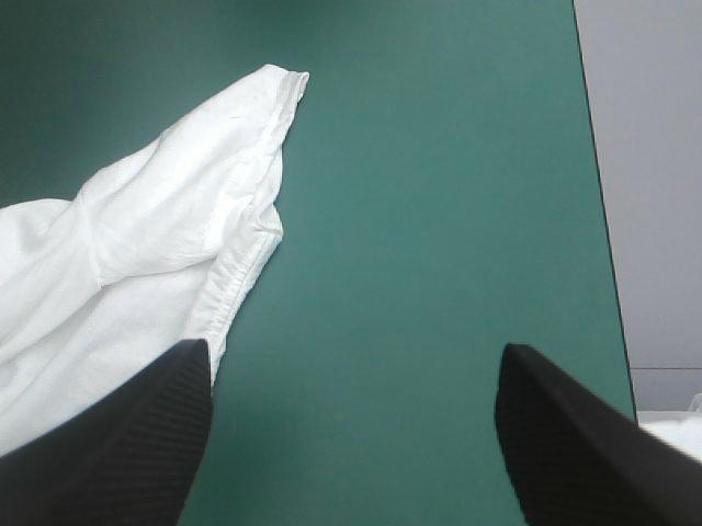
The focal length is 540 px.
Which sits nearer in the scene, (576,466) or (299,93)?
(576,466)

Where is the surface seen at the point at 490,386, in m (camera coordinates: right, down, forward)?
(0.095, 0.100, 0.367)

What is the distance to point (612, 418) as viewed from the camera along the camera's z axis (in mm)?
88

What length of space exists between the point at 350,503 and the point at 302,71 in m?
0.30

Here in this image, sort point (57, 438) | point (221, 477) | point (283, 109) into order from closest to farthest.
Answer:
point (57, 438) < point (221, 477) < point (283, 109)

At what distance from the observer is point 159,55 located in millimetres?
393

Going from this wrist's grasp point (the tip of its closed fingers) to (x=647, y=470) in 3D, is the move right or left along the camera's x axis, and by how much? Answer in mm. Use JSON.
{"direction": "right", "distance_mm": 38}

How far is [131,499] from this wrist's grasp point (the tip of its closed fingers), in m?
0.05

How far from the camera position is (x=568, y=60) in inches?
18.47

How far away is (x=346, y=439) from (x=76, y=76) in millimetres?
303

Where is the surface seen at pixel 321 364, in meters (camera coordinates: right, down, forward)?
(-0.018, 0.082, 0.349)

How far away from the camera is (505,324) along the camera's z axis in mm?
382

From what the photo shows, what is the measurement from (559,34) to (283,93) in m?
0.25

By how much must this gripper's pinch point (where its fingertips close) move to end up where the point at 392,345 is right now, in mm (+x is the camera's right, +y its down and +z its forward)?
(27, 40, 240)

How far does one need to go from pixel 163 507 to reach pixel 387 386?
10.53 inches

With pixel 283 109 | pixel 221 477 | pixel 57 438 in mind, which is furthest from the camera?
pixel 283 109

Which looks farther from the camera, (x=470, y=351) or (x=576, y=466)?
(x=470, y=351)

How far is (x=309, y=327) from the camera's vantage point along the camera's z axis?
35.5cm

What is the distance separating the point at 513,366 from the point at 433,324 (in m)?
0.27

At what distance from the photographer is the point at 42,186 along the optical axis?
0.35 metres

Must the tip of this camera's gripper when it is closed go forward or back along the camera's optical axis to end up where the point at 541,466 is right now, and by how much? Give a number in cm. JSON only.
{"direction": "back", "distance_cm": 2.3}

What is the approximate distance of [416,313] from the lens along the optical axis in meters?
0.37

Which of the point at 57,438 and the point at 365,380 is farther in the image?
the point at 365,380

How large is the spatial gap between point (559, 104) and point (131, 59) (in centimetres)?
33.7

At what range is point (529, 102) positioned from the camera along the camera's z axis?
0.45 meters

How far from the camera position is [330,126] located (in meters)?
0.40

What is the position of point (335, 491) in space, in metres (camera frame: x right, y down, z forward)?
(-0.009, 0.153, 0.328)
